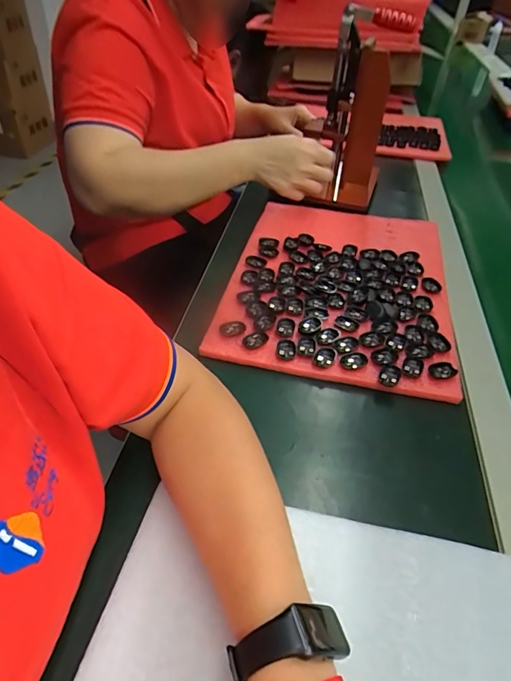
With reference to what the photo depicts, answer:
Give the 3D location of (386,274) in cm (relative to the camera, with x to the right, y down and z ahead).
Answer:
(16.4, -8.3, 56.2)

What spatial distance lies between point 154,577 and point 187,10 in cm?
80.9

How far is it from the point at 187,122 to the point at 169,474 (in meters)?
0.564

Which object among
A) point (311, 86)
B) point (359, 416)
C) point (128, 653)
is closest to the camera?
point (128, 653)

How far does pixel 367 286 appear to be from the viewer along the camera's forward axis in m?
0.533

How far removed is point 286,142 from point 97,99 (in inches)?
9.95

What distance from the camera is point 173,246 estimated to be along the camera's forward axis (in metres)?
0.781

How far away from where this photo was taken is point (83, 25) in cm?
56.6

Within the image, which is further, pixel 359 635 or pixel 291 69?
pixel 291 69

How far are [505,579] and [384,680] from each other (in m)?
0.108

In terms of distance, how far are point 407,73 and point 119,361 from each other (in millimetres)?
1204

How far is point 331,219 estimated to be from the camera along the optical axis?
27.43 inches

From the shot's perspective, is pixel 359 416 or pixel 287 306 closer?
pixel 359 416

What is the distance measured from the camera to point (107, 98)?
586 millimetres

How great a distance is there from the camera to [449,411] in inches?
16.09

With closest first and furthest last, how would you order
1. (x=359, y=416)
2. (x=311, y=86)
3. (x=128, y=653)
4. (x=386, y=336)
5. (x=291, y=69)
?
1. (x=128, y=653)
2. (x=359, y=416)
3. (x=386, y=336)
4. (x=311, y=86)
5. (x=291, y=69)

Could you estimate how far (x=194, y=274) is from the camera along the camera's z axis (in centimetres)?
76.8

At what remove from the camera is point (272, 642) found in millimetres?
222

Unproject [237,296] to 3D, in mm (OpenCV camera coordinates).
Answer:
(-21, -51, 522)

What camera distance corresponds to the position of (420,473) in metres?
0.360

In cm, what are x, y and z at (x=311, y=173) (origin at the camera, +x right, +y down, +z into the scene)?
(7.8, -23.3, 62.3)

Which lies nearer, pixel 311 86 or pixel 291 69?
pixel 311 86

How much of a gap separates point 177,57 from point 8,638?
0.734 meters
